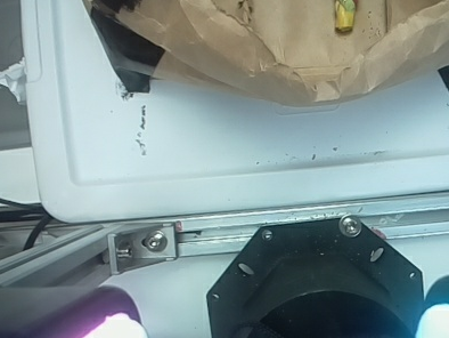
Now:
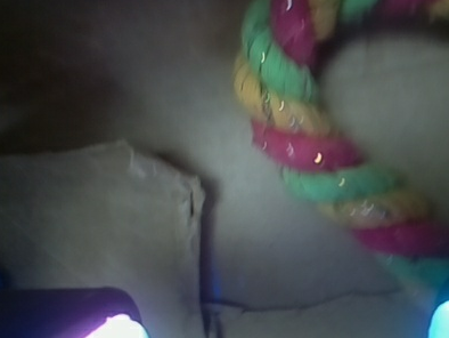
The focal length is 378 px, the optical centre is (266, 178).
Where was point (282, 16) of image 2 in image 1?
out of view
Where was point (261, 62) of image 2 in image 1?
out of view
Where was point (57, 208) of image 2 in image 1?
out of view
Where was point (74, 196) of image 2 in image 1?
out of view
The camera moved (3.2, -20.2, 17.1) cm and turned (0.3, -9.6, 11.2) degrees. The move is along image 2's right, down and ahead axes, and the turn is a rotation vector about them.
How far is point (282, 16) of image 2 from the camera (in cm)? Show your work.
Match in image 1: out of view, so can't triangulate
Depth by eye ~ 7.6 cm
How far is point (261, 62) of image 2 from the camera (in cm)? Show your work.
Match in image 1: out of view, so can't triangulate
Depth by eye ~ 7.9 cm
